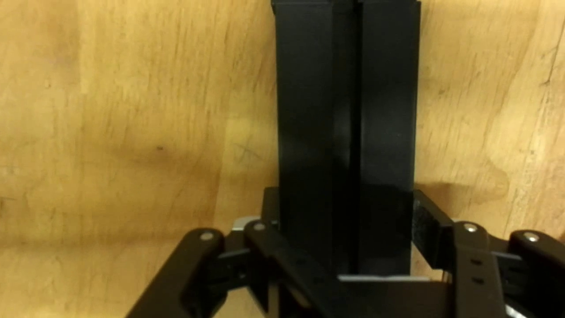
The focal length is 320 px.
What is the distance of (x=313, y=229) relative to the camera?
0.147m

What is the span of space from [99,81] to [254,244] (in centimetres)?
11.9

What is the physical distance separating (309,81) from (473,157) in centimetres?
9.5

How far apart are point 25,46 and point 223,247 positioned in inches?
5.80

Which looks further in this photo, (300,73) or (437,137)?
(437,137)

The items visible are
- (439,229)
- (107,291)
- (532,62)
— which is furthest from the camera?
(107,291)

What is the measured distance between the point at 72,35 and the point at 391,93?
15.6cm

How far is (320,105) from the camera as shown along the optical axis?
13.7 cm

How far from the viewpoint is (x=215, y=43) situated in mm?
159

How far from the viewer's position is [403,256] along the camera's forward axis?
15.0 cm

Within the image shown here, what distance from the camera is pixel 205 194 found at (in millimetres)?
170

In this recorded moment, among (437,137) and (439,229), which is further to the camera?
(437,137)

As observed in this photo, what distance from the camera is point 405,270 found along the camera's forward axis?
0.151 meters

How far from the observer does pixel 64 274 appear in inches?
7.03

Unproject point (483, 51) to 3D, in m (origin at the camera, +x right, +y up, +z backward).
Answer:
(0.096, 0.053, -0.156)

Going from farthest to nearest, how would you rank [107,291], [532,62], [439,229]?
[107,291] > [532,62] > [439,229]

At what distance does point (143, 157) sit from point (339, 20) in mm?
117

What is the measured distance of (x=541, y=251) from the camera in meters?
0.106

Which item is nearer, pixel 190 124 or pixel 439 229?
pixel 439 229

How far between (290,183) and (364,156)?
3.5cm

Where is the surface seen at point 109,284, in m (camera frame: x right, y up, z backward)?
(-0.096, -0.069, -0.179)

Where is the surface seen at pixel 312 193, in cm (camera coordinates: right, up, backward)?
(1.3, -1.5, -14.4)

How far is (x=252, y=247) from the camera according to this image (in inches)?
4.48
